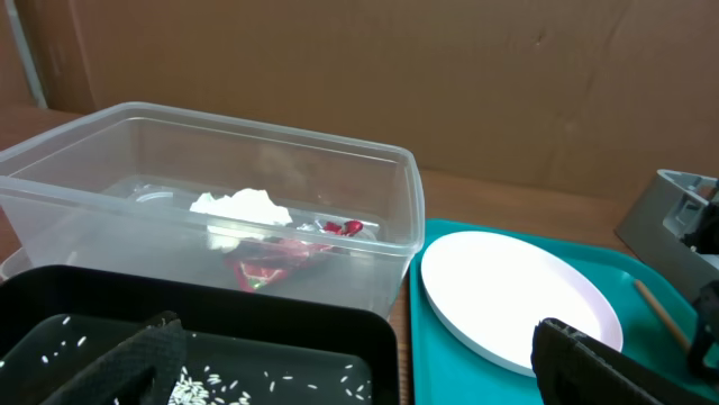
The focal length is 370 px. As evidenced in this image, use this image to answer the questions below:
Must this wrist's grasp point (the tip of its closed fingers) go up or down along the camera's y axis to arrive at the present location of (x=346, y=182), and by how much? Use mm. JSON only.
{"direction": "up", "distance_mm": 57}

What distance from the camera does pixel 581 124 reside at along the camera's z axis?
572mm

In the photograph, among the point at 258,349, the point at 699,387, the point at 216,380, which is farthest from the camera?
the point at 699,387

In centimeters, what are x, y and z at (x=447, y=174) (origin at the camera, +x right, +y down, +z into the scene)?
(14.6, -4.8, 61.6)

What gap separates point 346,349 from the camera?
0.278 metres

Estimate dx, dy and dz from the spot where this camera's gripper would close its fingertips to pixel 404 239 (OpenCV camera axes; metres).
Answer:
(0.035, -0.006, 0.191)

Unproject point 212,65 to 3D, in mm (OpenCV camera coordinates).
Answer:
(-233, -217, 572)

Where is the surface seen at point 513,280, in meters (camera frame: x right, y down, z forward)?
(0.162, 0.081, 0.384)

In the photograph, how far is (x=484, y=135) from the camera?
1.942 feet

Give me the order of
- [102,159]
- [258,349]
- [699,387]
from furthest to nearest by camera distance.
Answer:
[102,159]
[699,387]
[258,349]

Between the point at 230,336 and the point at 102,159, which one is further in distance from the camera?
the point at 102,159

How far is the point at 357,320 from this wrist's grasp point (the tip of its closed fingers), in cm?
18.0

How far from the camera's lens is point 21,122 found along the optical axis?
0.551 m

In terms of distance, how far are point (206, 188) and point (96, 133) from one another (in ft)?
0.399

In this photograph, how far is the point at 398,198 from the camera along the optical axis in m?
0.375

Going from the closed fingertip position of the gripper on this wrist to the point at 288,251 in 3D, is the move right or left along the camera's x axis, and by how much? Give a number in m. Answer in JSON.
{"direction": "left", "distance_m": 0.049}

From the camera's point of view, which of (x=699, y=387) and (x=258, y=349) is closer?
(x=258, y=349)

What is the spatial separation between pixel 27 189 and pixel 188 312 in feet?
0.426

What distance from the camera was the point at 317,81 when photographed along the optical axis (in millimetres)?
570

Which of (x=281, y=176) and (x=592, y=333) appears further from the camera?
(x=281, y=176)

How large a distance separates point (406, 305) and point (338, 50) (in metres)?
0.391

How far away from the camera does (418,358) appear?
278mm

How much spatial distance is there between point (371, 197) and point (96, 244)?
26.4cm

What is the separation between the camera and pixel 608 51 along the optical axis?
0.516 metres

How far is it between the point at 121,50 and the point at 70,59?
3.77 inches

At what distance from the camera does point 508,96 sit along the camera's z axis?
1.831 feet

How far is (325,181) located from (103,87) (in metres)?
0.465
